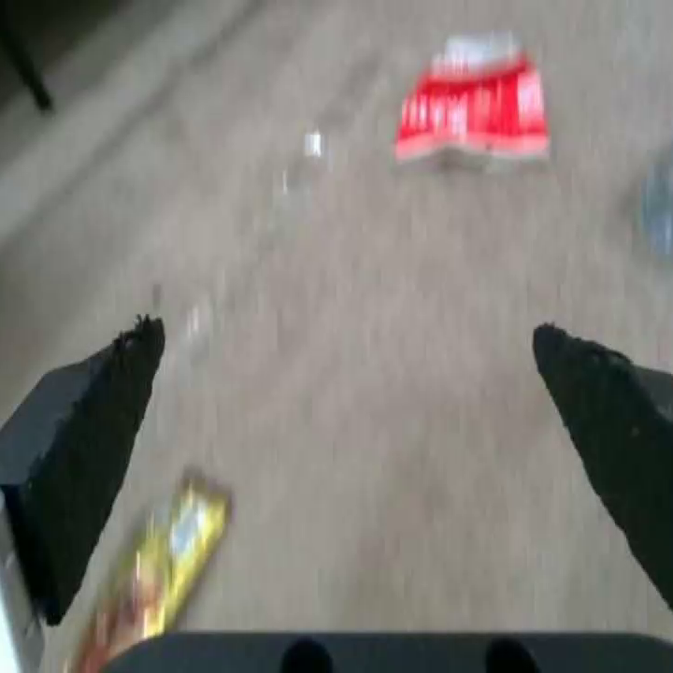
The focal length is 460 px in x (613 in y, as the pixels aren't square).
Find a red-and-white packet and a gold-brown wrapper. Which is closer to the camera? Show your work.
Red-and-white packet: at (476, 104), depth ≈ 49.4 cm
Gold-brown wrapper: at (158, 568), depth ≈ 33.3 cm
Depths: 33.3 < 49.4
Closer to the camera: gold-brown wrapper
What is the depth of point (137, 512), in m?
0.374
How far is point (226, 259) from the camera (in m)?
0.500
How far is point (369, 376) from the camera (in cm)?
39.3
